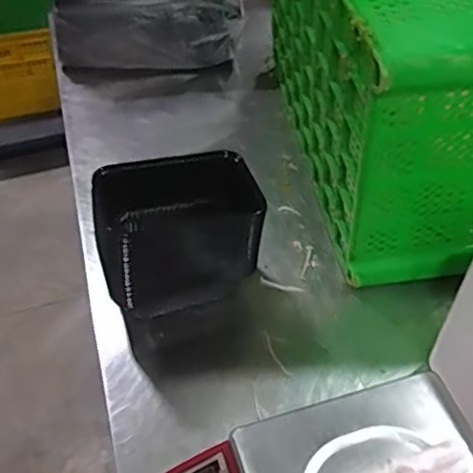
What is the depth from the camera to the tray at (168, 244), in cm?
77.9
